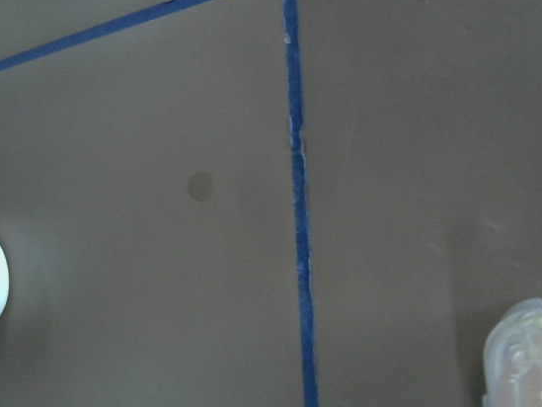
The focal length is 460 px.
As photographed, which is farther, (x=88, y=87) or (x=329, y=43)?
(x=88, y=87)

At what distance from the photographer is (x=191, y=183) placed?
337 millimetres

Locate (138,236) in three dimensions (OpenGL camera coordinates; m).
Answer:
(-0.105, -0.026, -0.365)

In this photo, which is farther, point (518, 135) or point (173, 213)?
point (173, 213)

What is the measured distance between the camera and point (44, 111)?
419mm

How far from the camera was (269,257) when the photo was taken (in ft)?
1.000

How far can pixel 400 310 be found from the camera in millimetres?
262

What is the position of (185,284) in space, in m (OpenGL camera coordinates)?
(-0.064, -0.060, -0.342)

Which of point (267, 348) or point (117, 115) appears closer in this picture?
point (267, 348)

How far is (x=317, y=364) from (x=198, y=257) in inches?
4.45

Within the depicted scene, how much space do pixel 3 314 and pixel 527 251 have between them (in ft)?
1.527

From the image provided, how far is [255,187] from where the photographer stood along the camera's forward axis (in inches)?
12.17

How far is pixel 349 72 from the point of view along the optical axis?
274 millimetres

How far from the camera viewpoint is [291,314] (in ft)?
0.974

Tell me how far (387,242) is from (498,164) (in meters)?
0.073

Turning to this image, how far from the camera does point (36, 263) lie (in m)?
0.431

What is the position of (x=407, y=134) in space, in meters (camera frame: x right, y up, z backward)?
(0.077, 0.039, -0.258)

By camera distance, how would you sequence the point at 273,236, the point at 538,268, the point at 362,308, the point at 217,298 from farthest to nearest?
the point at 217,298 > the point at 273,236 > the point at 362,308 > the point at 538,268

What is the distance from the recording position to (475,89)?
0.239 metres

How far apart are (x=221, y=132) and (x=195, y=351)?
0.528 feet

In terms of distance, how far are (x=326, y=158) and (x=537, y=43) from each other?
0.126 m

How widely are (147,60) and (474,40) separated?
0.234 m

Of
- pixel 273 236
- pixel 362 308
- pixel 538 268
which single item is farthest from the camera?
pixel 273 236
